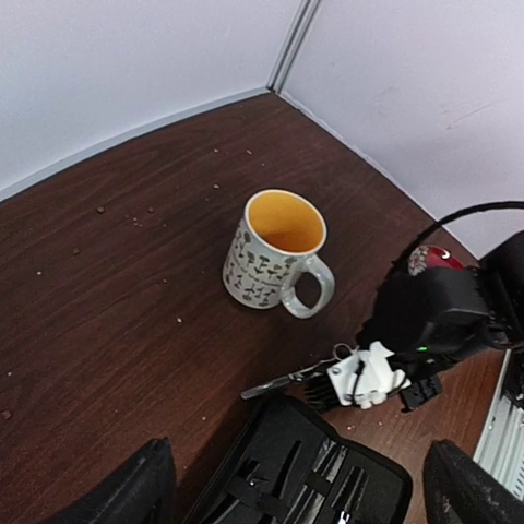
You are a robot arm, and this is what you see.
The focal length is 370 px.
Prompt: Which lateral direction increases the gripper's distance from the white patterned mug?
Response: right

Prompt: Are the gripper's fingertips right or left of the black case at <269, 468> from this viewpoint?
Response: right

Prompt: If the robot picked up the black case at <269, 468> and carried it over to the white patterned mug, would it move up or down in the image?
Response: up

